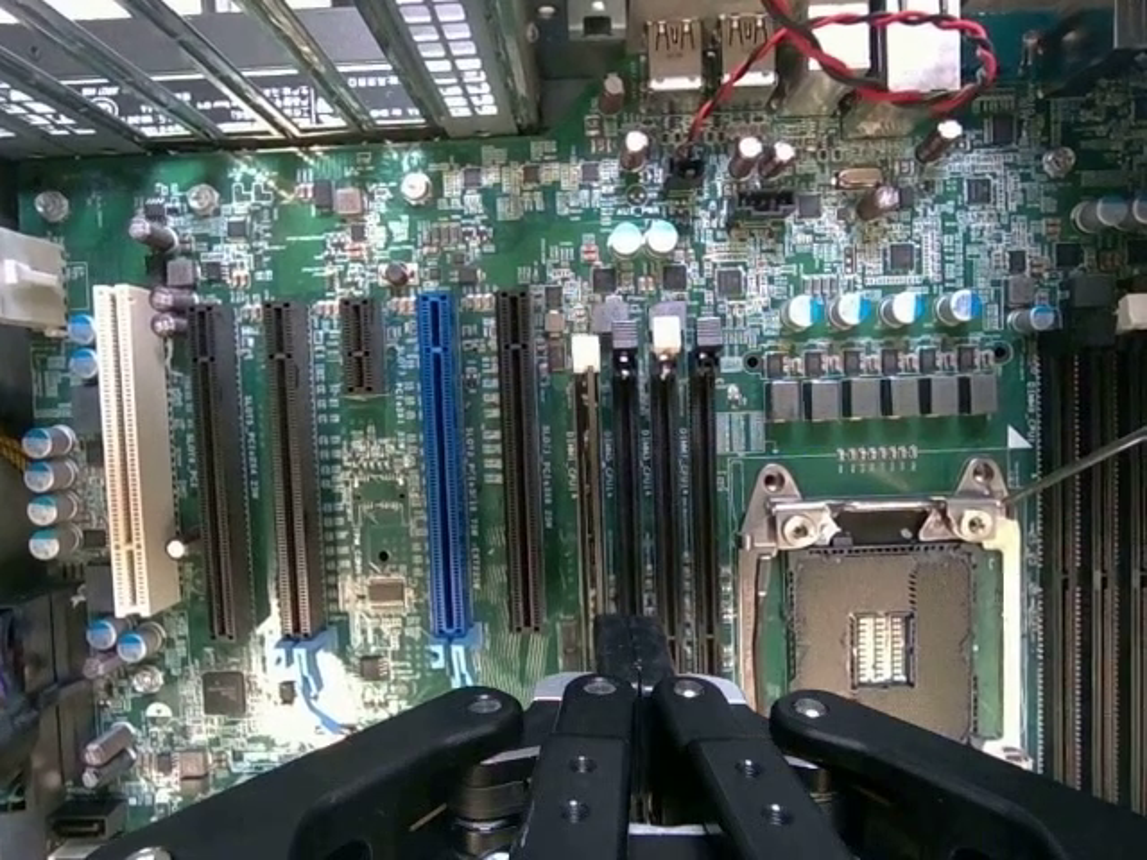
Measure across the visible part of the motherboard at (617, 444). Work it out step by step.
Actual size ≈ 27.9 cm
Endpoints: (45, 474), (1079, 420)
Apparent size = √((1079 - 45)² + (474 - 420)²) = 1035 px
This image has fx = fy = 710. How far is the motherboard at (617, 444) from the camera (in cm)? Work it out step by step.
Depth = focal length × actual size / apparent size = 710 × 27.9 / 1035 = 19.1 cm
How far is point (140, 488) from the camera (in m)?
0.18
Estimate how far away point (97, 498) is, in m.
0.20
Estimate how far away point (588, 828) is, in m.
0.07
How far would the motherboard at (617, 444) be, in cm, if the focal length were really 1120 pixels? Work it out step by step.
Depth = focal length × actual size / apparent size = 1120 × 27.9 / 1035 = 30.2 cm
